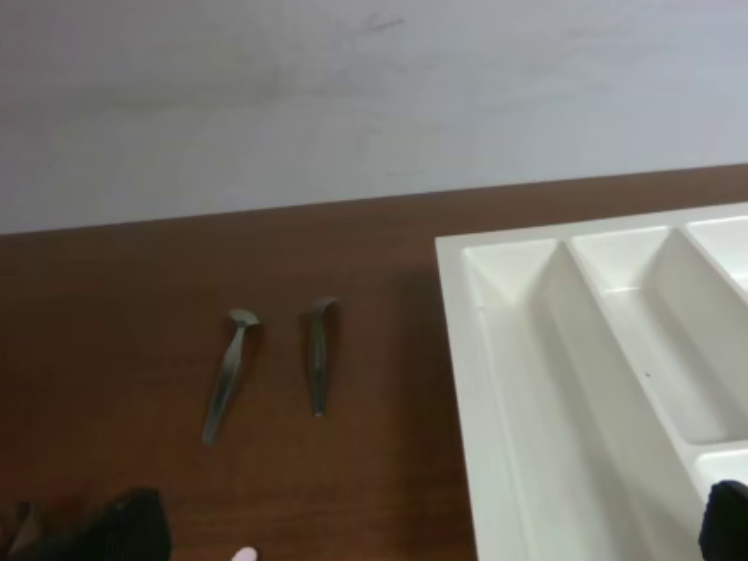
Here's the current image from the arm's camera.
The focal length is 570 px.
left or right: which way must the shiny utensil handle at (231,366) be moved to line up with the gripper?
right
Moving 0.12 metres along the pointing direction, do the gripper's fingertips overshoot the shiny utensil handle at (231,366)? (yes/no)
no
